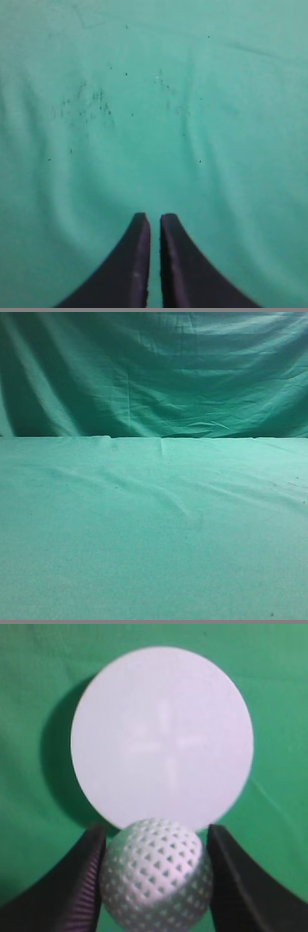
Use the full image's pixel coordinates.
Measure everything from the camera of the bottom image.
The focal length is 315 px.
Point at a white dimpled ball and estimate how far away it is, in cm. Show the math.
Location: (156, 875)
Opposite edges: (101, 875), (212, 875)
Size in the image = 212 − 101 = 111 px
Real size ≈ 3.4 cm
Distance from the camera = focal length × real size ÷ size in the image = 315 × 3.4 ÷ 111 = 9.6 cm
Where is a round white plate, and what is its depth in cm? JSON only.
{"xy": [162, 733], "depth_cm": 20.2}
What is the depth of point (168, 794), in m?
0.205
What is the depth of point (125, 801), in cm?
20.1
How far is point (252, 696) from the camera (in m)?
0.214
